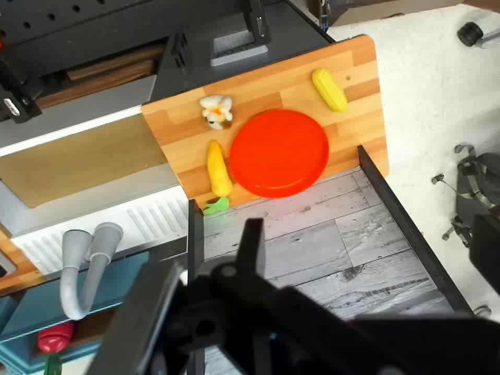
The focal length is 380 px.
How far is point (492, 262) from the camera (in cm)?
14.3
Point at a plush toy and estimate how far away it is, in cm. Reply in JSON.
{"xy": [215, 111], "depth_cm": 60.9}
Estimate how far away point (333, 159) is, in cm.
73.2
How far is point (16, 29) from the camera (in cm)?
38.7
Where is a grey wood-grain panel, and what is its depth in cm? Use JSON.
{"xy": [305, 250], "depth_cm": 61.7}
